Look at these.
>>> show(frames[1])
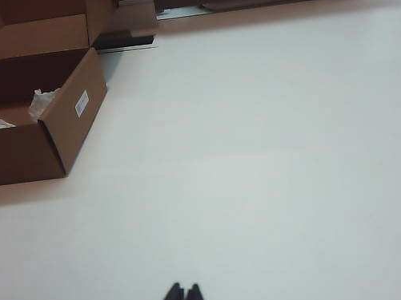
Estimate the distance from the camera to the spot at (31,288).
Somewhere near 0.256 metres.

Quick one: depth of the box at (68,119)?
0.370 metres, roughly.

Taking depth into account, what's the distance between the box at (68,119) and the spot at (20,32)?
I'd say 0.293 metres.

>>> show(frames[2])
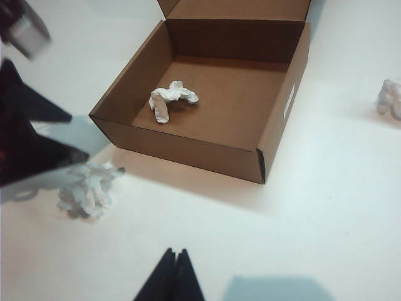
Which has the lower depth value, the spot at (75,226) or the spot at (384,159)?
Pretty sure it's the spot at (384,159).

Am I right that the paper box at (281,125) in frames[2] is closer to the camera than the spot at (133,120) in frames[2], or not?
Yes.

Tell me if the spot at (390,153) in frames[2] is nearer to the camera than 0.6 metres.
Yes.

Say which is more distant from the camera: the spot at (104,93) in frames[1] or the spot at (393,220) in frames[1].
It would be the spot at (104,93) in frames[1].

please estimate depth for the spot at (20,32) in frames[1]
Around 0.577 metres.

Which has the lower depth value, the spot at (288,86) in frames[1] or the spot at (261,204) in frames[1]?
the spot at (261,204) in frames[1]

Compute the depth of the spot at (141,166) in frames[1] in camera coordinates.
0.351 metres, roughly.

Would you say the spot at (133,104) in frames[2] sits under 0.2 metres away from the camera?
No.

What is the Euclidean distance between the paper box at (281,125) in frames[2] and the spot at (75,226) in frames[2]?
They're about 0.254 metres apart.

